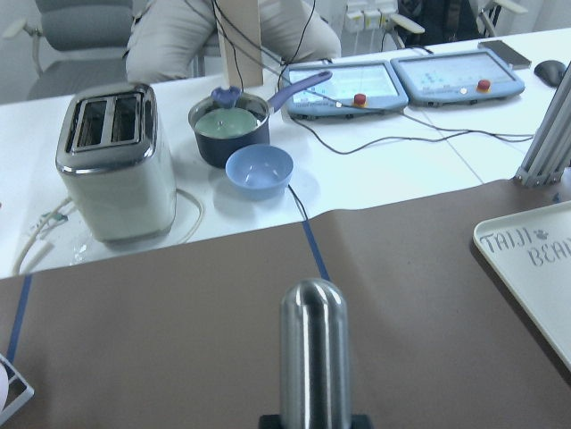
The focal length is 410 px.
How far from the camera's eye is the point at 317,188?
0.76m

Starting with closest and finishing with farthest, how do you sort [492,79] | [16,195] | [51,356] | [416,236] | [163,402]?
[163,402], [51,356], [416,236], [16,195], [492,79]

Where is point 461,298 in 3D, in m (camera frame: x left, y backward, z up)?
(-0.237, -0.560, -0.111)

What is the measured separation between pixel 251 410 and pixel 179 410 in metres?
0.08

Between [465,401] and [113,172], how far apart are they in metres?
0.54

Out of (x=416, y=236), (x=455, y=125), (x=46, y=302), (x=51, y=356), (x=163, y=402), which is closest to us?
(x=163, y=402)

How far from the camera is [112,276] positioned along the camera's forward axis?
60.4 centimetres

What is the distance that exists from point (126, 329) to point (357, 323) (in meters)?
0.30

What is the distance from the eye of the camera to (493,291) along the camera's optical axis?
56.4 centimetres

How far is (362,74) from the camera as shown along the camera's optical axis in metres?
1.01

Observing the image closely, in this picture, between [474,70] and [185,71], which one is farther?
[185,71]

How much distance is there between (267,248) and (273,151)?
0.23 meters

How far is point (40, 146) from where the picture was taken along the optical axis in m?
0.88

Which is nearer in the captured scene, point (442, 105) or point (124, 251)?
point (124, 251)

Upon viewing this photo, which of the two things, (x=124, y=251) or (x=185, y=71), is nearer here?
(x=124, y=251)

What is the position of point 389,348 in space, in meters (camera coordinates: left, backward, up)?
(-0.128, -0.513, -0.162)

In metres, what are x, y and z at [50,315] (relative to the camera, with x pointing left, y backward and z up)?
(0.317, -0.557, -0.132)

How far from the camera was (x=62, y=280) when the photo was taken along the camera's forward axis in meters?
0.60

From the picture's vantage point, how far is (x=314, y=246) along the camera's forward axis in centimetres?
63.3

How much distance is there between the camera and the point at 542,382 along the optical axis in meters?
0.47

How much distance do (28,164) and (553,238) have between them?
96.1 centimetres

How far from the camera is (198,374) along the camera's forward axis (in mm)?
497

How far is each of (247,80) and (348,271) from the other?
588 millimetres
